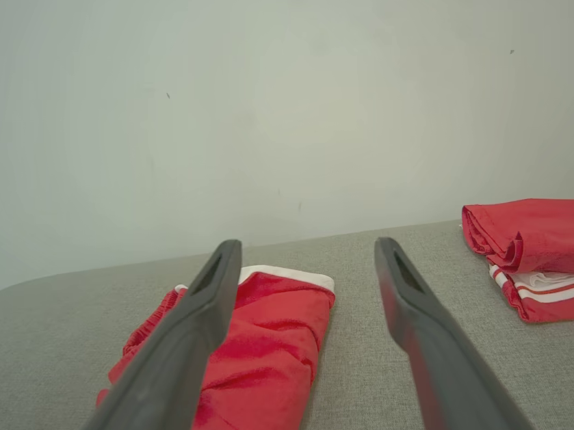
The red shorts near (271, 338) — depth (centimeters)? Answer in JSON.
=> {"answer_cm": 23.9}
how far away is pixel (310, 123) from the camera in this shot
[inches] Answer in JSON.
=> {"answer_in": 23.9}
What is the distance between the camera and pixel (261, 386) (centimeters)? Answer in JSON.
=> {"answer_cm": 20.8}
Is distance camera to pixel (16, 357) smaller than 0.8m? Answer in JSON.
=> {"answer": true}
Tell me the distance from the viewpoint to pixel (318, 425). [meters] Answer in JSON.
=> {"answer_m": 0.211}
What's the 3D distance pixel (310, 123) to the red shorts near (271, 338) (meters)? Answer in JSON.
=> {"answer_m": 0.449}
